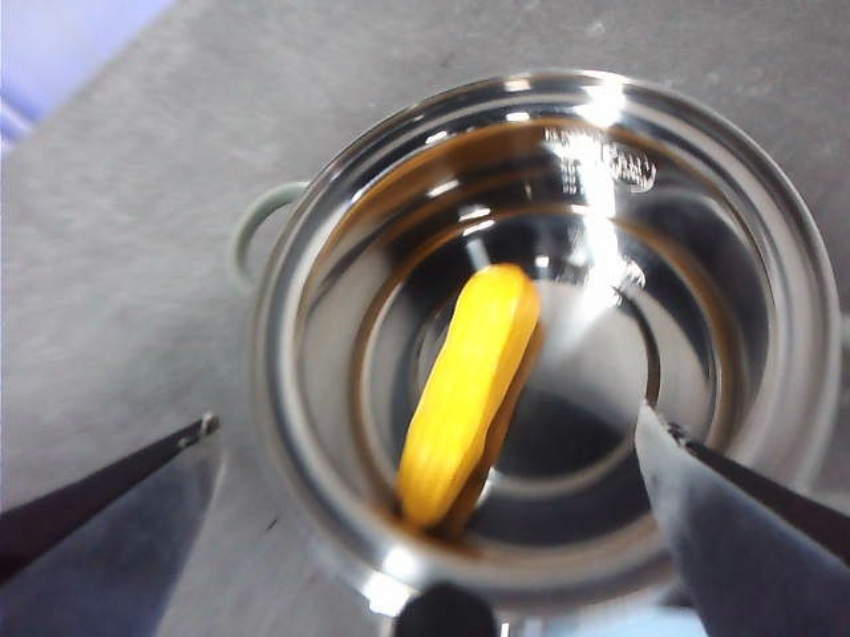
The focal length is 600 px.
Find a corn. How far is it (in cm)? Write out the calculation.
Position in the image: (466, 392)
Edge pixels: (428, 381), (497, 408)
Span in the image = √((497 − 428)² + (408 − 381)²) = 74 px
Actual span ≈ 3.7 cm
Depth = focal length × actual span / span in the image = 600 × 3.7 / 74 = 30.0 cm
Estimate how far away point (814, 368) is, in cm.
20.8
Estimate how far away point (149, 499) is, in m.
0.10
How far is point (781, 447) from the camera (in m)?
0.20
